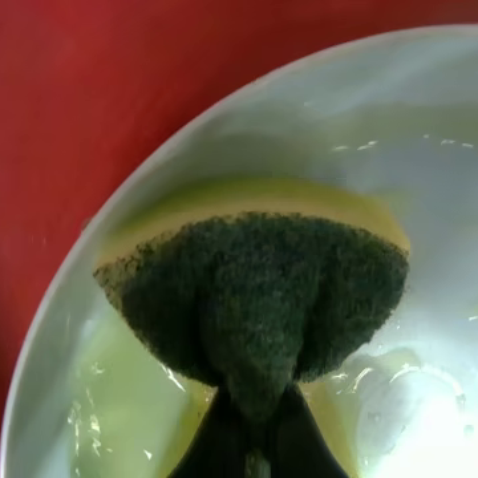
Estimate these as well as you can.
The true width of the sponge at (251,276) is 6 centimetres.
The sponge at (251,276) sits 8 centimetres from the camera.
